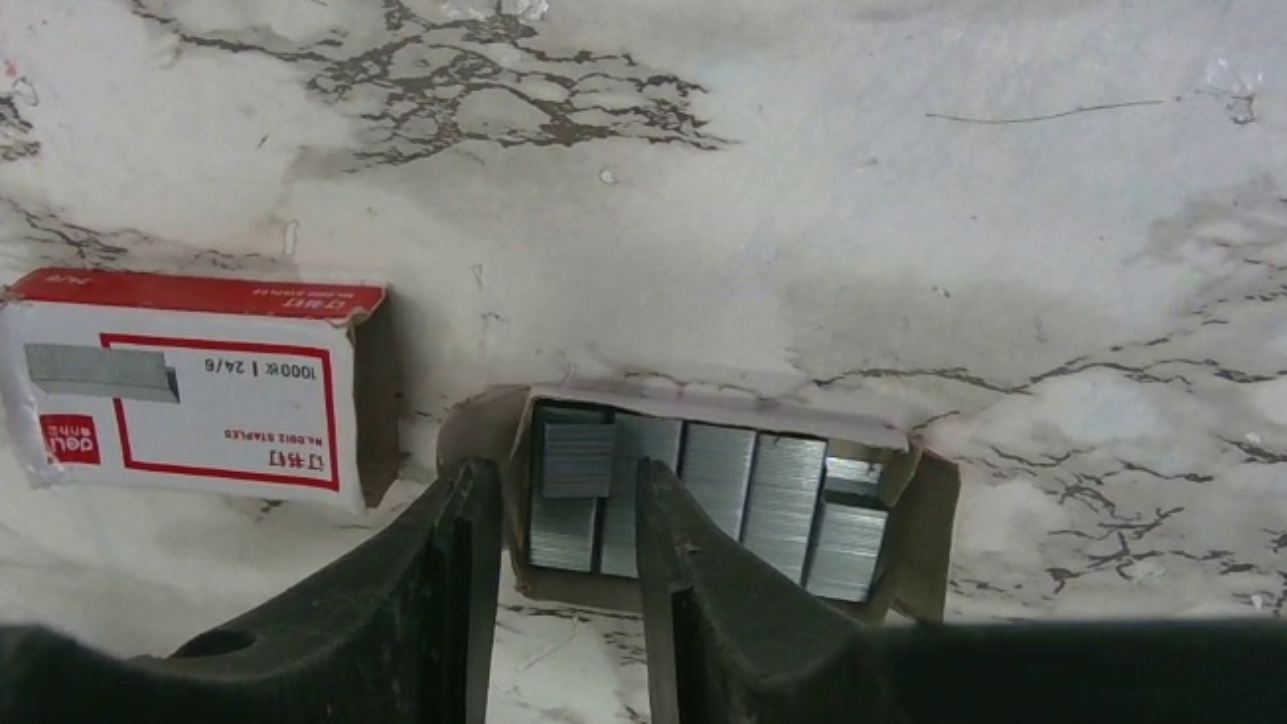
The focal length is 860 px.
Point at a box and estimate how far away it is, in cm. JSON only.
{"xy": [204, 383], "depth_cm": 15.0}
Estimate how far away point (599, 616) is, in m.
0.179
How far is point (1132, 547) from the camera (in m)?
0.161
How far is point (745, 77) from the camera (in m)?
0.138
